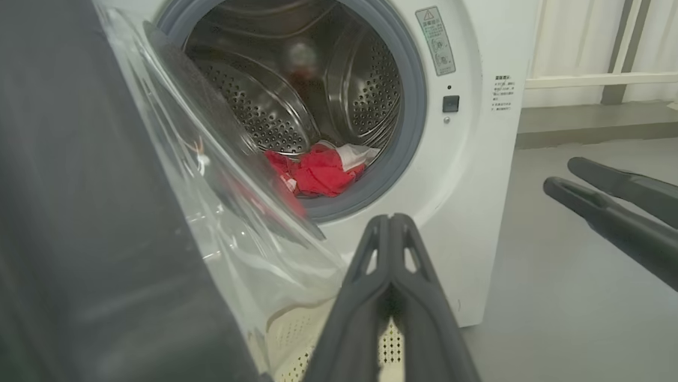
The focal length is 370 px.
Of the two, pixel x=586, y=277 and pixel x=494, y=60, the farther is pixel x=586, y=277.
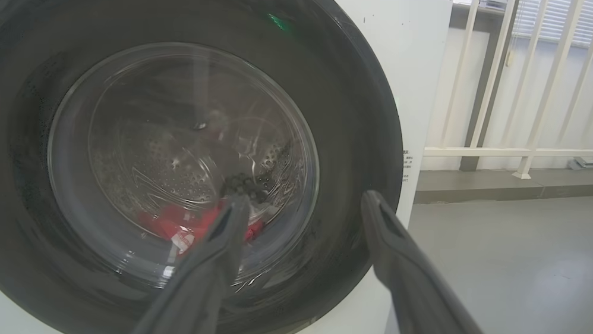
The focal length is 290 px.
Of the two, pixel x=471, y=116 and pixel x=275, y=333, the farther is pixel x=471, y=116.
